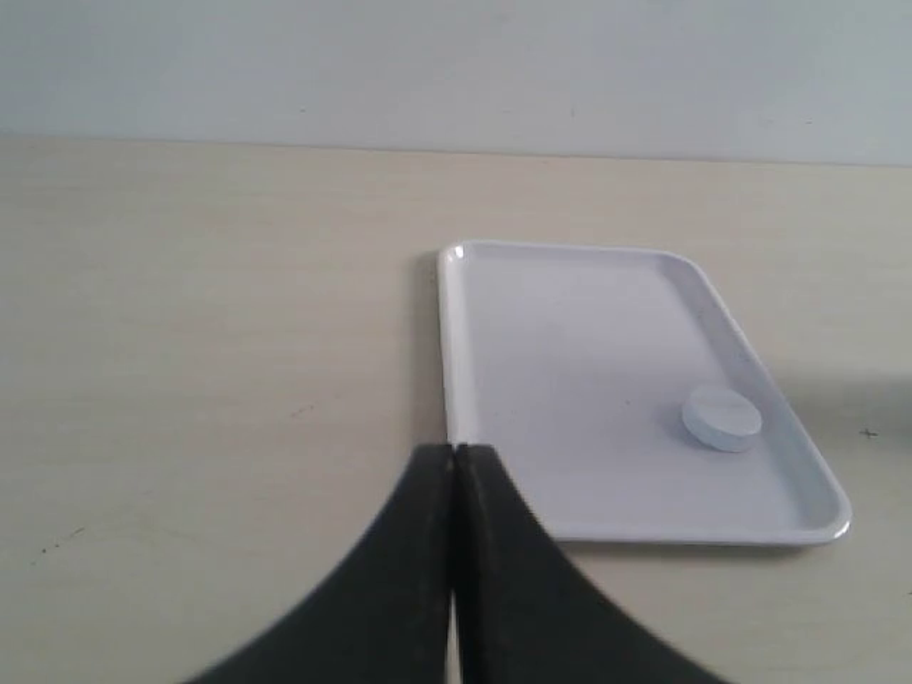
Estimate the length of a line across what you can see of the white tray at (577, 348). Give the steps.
Actual size ~ 19.2 cm
Edge pixels: (444, 388), (782, 397)
Apparent size = sqrt((782 - 444)**2 + (397 - 388)**2) = 338 px
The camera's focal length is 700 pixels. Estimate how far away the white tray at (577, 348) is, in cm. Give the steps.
Distance = focal length * actual size / apparent size = 700 * 19.2 / 338 = 39.8 cm
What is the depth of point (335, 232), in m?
0.52
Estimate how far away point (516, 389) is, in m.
0.39
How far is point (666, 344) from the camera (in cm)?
44.0
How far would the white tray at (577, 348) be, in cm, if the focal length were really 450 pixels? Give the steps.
Distance = focal length * actual size / apparent size = 450 * 19.2 / 338 = 25.6 cm
